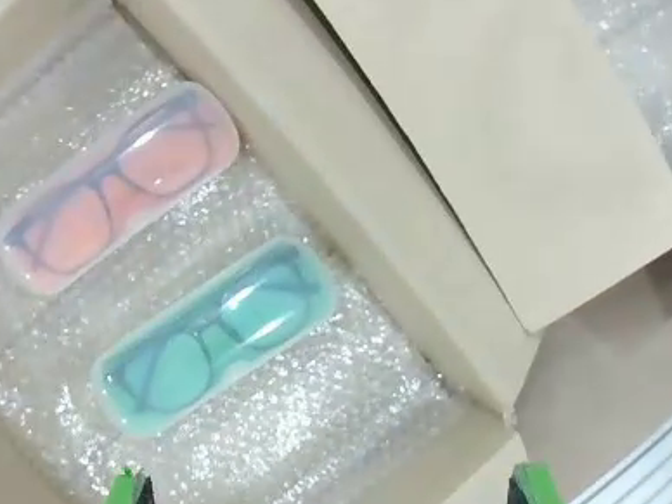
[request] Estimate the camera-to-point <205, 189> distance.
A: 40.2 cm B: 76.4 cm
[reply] A
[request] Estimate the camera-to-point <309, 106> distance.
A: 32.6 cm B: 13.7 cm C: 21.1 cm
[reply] A
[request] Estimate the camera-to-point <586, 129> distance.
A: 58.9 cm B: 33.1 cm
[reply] B
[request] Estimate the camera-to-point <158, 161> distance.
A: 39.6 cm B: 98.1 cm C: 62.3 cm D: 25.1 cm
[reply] A
